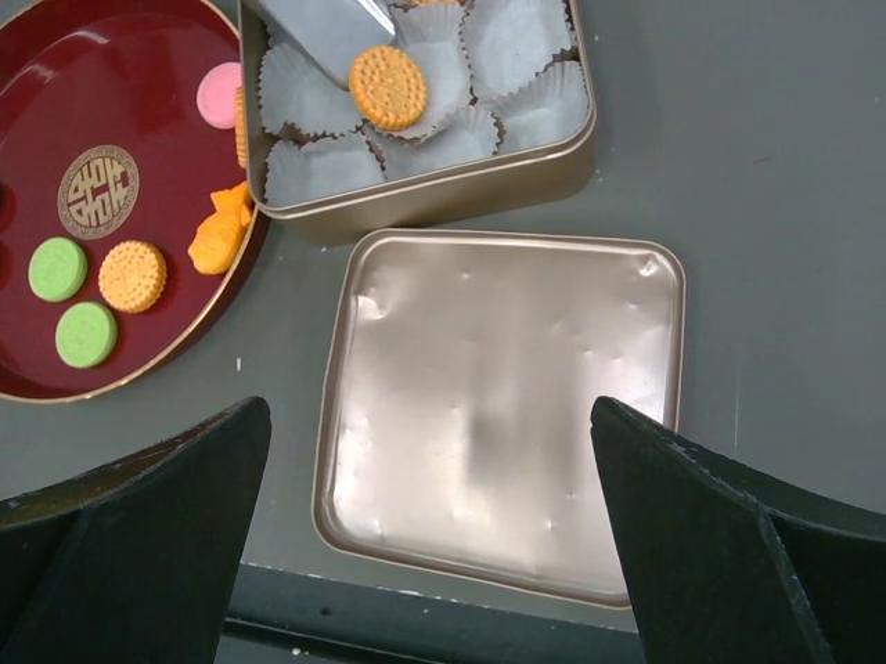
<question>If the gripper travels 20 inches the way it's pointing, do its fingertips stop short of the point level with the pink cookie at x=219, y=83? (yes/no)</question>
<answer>No</answer>
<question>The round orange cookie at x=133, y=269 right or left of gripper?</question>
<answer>left</answer>
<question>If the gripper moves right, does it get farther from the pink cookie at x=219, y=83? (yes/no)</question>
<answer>Yes</answer>
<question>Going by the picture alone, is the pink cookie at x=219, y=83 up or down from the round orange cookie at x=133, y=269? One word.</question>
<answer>up</answer>
